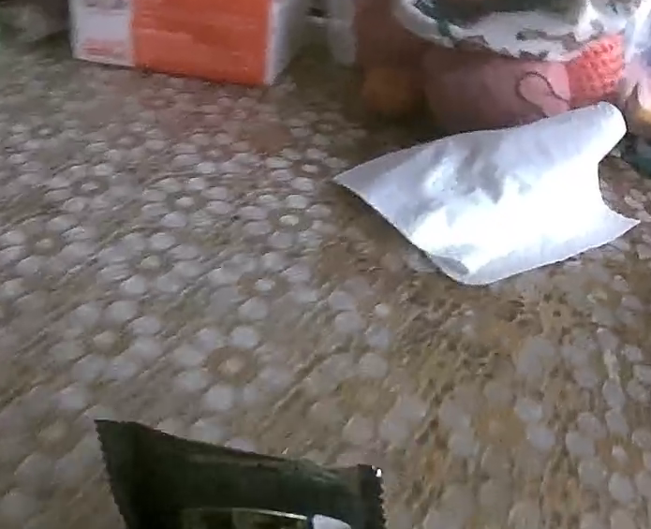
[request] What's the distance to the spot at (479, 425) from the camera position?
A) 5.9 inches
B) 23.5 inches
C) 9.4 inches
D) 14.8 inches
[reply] C) 9.4 inches
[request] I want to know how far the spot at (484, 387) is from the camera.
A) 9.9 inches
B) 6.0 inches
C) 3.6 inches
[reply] A) 9.9 inches
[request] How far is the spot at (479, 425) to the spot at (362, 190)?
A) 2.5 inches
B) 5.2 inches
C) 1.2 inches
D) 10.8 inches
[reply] B) 5.2 inches
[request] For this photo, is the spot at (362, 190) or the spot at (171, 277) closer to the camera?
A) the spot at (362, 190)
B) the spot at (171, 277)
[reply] B) the spot at (171, 277)
